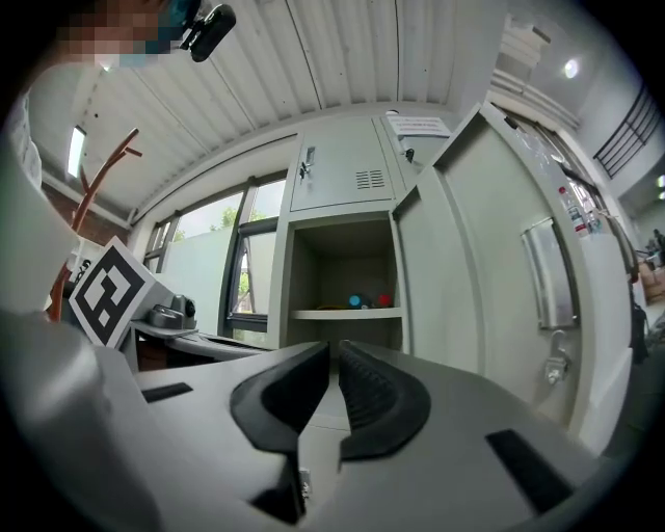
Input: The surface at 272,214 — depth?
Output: 142.4 cm
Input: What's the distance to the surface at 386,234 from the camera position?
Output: 46.6 cm
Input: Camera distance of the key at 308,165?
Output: 42.4 cm
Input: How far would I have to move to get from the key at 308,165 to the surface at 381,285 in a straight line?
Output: 55.3 cm
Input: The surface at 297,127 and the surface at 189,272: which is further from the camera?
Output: The surface at 189,272
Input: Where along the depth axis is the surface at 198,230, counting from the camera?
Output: 163.2 cm
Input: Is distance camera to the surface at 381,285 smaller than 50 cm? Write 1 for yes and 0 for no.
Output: 0
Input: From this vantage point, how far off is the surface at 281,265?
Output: 34.0 cm
